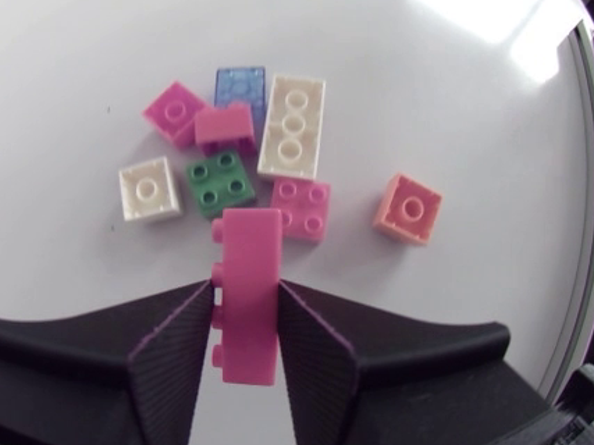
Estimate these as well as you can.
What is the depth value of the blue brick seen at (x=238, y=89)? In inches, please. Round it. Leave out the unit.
7
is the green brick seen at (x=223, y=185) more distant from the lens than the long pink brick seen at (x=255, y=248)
yes
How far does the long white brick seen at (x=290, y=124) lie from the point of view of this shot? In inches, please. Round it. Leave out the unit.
7
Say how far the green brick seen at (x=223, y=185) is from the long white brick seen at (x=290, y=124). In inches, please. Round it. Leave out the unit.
2
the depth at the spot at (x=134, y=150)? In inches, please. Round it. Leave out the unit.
7
